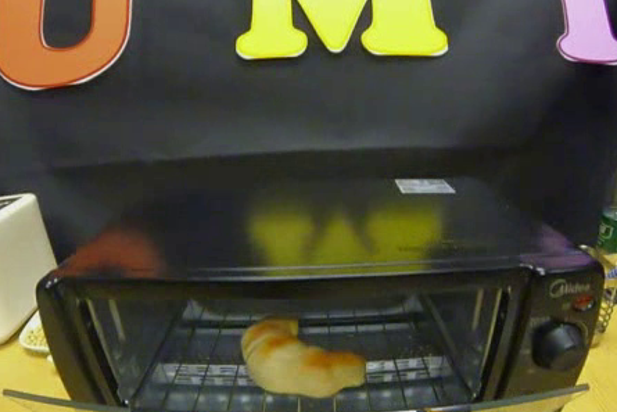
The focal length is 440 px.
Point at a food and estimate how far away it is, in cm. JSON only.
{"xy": [293, 369], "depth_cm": 27.9}
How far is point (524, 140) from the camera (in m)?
0.662
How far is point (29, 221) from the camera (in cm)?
51.9
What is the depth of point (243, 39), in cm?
60.2
